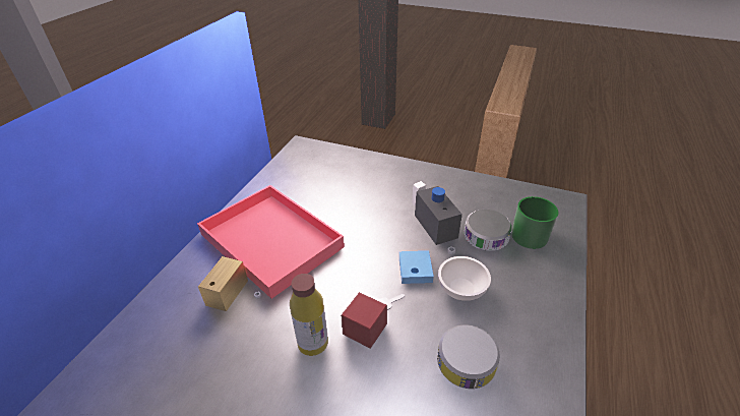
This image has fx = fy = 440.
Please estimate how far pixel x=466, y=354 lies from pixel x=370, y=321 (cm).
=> 14.0
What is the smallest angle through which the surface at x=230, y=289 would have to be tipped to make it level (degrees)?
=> 89
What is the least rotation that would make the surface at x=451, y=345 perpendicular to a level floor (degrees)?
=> 90
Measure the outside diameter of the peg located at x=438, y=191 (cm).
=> 2.4
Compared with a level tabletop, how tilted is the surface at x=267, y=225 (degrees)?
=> 0
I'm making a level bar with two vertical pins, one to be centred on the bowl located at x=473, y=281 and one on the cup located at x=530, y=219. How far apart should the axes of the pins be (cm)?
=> 19.7
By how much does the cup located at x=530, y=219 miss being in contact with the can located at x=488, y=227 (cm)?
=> 0.6
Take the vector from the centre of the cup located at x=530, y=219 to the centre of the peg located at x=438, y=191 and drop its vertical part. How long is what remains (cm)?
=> 18.1
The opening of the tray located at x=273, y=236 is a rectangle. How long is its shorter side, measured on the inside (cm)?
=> 15.7
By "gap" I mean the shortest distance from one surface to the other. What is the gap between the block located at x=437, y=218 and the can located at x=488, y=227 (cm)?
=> 1.2
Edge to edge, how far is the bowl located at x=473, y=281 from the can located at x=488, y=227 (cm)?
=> 5.9
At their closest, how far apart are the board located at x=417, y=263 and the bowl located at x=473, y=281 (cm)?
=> 1.1
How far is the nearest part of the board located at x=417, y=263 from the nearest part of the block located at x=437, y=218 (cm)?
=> 3.4
